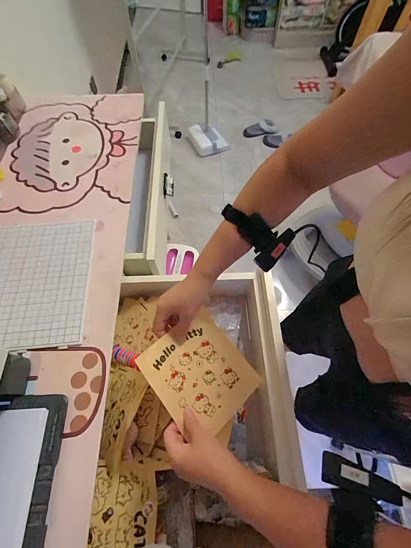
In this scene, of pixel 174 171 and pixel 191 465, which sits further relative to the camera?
pixel 174 171

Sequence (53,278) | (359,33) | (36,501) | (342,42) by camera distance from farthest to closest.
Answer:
(342,42) → (359,33) → (53,278) → (36,501)

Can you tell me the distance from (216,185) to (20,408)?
1487 mm

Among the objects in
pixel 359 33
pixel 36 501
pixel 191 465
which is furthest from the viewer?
pixel 359 33

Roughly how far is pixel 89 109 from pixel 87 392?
0.79m

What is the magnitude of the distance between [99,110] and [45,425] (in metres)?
0.82

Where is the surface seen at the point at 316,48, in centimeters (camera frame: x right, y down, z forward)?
(90.2, -183.5, 212.0)

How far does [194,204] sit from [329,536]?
4.947 feet

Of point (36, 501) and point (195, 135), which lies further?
point (195, 135)

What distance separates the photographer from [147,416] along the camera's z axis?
1.673 ft

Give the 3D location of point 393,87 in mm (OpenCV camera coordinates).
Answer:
(184, -182, 254)

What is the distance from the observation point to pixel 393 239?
214 millimetres

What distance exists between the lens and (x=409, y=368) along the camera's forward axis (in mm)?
214

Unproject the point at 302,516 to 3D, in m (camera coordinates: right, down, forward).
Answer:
(0.095, 0.237, 0.254)

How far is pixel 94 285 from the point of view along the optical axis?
52.0cm

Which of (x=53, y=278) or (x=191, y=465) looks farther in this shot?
(x=53, y=278)

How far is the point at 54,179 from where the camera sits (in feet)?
2.16

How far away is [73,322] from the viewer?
0.49m

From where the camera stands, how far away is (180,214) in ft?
5.04

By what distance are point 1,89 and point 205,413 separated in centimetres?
97.6

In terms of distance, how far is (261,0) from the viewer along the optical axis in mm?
2006

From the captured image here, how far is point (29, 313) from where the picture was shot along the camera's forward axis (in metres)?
0.50

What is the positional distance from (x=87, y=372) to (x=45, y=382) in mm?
68
